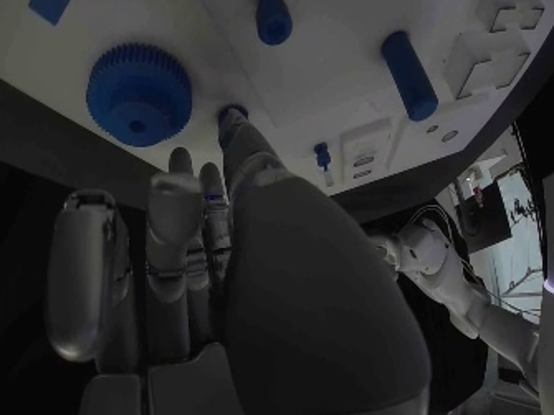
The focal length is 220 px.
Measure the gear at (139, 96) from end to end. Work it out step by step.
Real span ≈ 5.0 cm
Edges: (139, 43), (139, 147)
Span in pixels = 147 - 43 = 104 px
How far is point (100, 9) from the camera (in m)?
0.066
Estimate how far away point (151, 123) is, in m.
0.109
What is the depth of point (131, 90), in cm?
9.2
